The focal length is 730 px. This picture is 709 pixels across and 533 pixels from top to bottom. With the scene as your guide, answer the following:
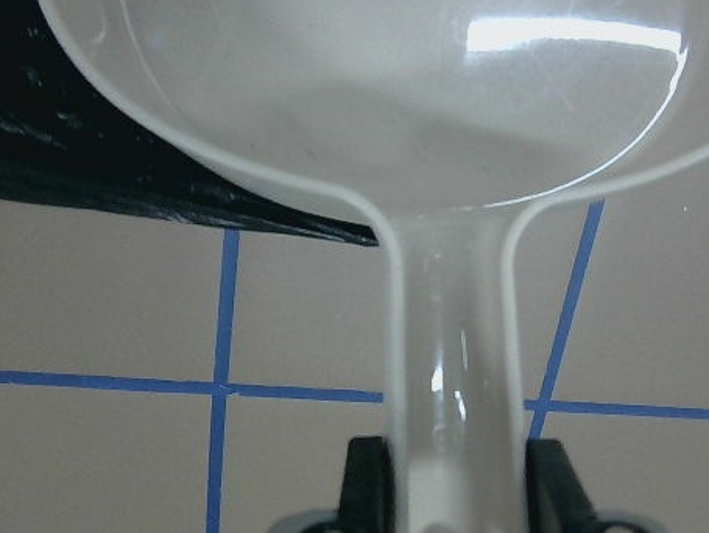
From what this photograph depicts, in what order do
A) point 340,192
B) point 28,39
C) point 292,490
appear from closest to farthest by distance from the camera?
point 340,192 → point 28,39 → point 292,490

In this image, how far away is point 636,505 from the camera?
1.818 feet

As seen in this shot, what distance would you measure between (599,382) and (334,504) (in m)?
0.21

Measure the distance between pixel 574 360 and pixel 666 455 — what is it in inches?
4.59

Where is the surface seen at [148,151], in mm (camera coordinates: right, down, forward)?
(-105, -58, 384)

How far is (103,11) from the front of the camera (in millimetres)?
218

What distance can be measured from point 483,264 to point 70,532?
1.552 feet

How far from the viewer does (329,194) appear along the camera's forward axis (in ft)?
0.56

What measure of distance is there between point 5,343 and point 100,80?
34.4cm

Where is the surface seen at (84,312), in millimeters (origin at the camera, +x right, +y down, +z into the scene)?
(-172, 30, 479)

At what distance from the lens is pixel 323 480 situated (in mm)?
529

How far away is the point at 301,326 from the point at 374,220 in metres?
0.33

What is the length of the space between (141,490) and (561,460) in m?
0.45

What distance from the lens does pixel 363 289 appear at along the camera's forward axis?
1.594ft

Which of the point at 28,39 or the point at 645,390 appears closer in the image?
the point at 28,39

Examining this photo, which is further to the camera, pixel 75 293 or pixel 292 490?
pixel 292 490

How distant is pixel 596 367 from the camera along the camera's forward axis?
51.5cm

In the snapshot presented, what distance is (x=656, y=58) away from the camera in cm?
23.1

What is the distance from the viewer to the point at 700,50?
8.86 inches

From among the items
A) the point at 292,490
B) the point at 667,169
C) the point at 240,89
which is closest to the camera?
the point at 667,169

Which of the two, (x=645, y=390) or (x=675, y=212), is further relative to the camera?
(x=645, y=390)

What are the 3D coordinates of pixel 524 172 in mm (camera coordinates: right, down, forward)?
(54, -30, 231)

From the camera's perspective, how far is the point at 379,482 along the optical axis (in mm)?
132
